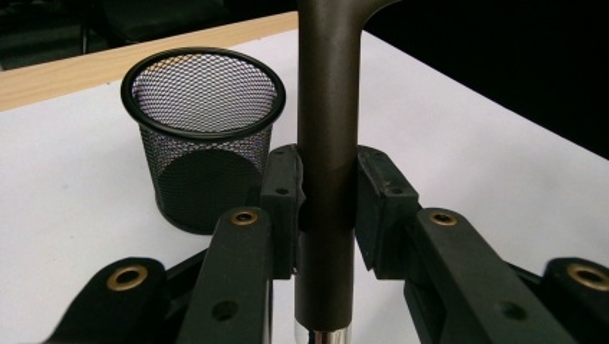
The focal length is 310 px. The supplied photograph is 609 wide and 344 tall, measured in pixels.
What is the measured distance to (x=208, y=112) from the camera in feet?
0.780

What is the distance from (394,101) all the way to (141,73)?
0.299m

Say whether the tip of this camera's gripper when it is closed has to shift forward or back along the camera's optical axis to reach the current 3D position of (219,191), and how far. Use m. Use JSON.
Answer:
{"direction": "forward", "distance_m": 0.082}

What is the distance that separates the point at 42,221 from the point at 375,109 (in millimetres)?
327

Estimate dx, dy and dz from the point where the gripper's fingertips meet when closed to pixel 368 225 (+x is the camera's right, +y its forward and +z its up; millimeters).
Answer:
(9, -25, -8)

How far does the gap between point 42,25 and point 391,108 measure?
189.7 cm

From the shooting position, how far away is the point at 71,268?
0.634 feet

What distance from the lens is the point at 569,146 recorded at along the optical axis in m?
0.394

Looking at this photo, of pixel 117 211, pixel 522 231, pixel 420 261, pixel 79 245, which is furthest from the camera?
pixel 522 231

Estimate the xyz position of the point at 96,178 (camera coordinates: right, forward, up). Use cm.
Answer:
(-16.1, 24.0, -0.5)

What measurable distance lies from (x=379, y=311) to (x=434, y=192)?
0.446ft

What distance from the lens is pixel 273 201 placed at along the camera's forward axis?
79 mm

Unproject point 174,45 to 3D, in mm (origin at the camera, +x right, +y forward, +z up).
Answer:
(-179, 426, 175)

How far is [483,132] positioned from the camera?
38.1cm

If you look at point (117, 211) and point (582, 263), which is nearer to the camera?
point (582, 263)

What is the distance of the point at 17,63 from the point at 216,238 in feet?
5.772

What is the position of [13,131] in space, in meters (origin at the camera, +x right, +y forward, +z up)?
(-0.241, 0.256, 0.034)

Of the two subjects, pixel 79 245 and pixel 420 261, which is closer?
pixel 420 261

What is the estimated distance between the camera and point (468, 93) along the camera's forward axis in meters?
0.441

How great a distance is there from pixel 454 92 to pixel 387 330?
353 mm

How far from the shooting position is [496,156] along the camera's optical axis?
0.353 meters

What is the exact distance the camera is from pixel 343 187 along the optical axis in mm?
99

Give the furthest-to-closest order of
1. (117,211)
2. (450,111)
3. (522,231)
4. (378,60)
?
(378,60), (450,111), (522,231), (117,211)

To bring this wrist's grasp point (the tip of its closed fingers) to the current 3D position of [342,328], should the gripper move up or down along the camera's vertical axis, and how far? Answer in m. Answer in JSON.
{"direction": "down", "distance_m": 0.046}

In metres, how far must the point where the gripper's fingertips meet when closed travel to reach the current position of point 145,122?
0.101

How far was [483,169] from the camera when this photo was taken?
0.334 m

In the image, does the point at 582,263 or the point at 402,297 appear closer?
the point at 582,263
